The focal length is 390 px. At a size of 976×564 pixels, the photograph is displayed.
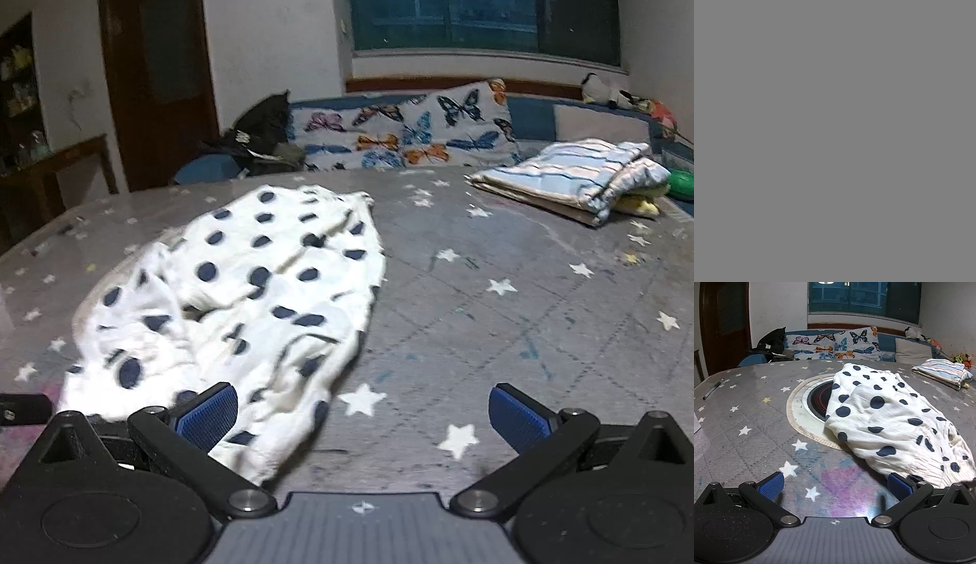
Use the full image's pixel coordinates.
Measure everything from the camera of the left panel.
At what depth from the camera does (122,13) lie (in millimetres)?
1924

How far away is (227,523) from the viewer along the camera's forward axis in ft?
0.172

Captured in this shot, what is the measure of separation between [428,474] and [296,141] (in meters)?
1.959

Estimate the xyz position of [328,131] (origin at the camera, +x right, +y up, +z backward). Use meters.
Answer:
(-0.100, 0.763, -1.890)

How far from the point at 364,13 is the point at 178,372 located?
2906mm

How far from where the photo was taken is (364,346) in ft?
0.826

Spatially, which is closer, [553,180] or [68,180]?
[553,180]

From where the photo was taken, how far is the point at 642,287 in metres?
0.272

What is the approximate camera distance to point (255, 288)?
0.328m

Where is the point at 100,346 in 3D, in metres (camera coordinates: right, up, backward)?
(-0.157, -0.040, -0.210)

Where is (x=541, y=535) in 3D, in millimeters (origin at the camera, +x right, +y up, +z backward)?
(28, -36, -42)

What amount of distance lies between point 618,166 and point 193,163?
160.2 centimetres

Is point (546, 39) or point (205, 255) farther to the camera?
point (546, 39)

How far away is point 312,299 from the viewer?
307 millimetres

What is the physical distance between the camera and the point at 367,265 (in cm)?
33.5

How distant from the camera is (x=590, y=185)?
38.1 cm

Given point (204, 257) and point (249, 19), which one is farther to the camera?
point (249, 19)

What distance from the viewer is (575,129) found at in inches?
65.01

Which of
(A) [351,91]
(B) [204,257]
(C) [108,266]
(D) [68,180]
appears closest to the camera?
(B) [204,257]

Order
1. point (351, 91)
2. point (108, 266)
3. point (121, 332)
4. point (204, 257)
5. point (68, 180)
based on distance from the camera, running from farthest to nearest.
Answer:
point (68, 180)
point (351, 91)
point (108, 266)
point (204, 257)
point (121, 332)

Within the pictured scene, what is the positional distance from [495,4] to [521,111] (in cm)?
117.7

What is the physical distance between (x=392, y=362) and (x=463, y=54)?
257.6 cm

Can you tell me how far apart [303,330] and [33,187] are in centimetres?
248.3
